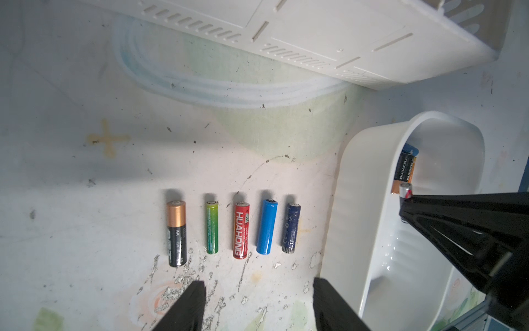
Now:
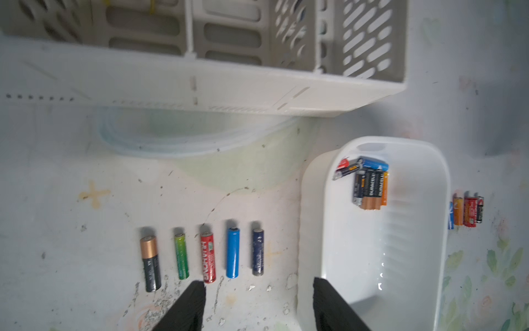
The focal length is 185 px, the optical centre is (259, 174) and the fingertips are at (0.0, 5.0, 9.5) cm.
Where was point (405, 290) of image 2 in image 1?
[414, 273]
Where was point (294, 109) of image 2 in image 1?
[355, 70]
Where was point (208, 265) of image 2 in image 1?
[242, 239]
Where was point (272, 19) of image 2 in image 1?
out of view
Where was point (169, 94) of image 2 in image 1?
[237, 10]
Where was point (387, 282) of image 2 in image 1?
[395, 264]
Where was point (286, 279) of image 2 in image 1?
[310, 257]
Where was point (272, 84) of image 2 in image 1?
[382, 19]
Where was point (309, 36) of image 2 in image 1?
out of view
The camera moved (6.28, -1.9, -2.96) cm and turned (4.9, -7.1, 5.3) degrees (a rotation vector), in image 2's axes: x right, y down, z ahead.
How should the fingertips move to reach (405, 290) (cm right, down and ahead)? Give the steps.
Same point in image 1: (414, 273)
Lens distortion: small
Without the rotation = (414, 273) rotated by (-4.9, 7.1, -5.3) degrees = (480, 290)
Shift in x = 480 − 405 = 75 px
Pixels from centre = 480 − 259 = 221 px
Depth = (focal length × move right − pixels from centre × move ahead) ÷ shift = (185 × 6.28 − 221 × (-2.96)) ÷ 75 = (1161.8 − (-654.16)) ÷ 75 = 1815.96 ÷ 75 = 24.2 cm
Right of the camera ≈ 19.2 cm
Down from the camera ≈ 14.1 cm
From the fingertips = (right, down, depth) − fingertips = (19.2, 14.1, 24.2) − (0.0, 5.0, 9.5) = (19.2, 9.1, 14.7) cm
Would the fingertips close on that exact spot? no
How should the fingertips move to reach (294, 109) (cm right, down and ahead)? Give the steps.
Same point in image 1: (355, 70)
Lens distortion: small
Without the rotation = (355, 70) rotated by (-4.9, 7.1, -5.3) degrees = (371, 74)
Shift in x = 371 − 294 = 77 px
Pixels from centre = 371 − 259 = 112 px
Depth = (focal length × move right − pixels from centre × move ahead) ÷ shift = (185 × 6.28 − 112 × (-2.96)) ÷ 77 = (1161.8 − (-331.52)) ÷ 77 = 1493.32 ÷ 77 = 19.4 cm
Right of the camera ≈ 3.7 cm
Down from the camera ≈ -6.4 cm
From the fingertips = (right, down, depth) − fingertips = (3.7, -6.4, 19.4) − (0.0, 5.0, 9.5) = (3.7, -11.4, 9.9) cm
Would the fingertips close on that exact spot? no
